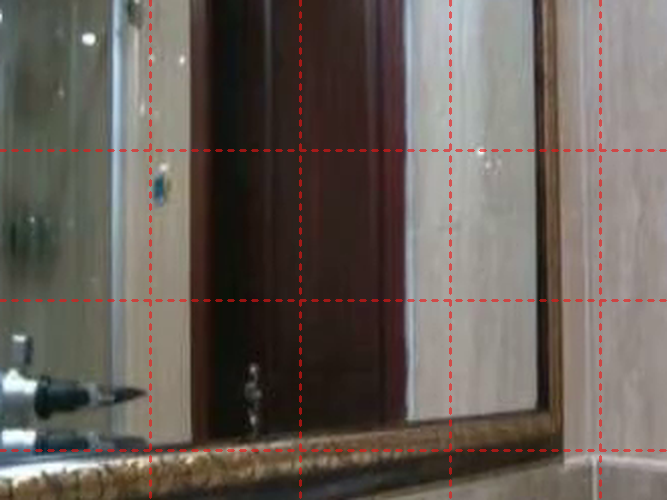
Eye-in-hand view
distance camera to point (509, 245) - 3.3 feet.
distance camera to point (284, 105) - 5.3 feet.
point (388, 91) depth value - 4.0 feet.
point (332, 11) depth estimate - 4.9 feet.
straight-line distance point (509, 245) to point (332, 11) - 2.2 feet.
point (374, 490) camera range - 2.0 feet.
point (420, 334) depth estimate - 3.6 feet.
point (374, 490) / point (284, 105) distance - 3.6 feet.
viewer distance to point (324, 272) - 4.7 feet.
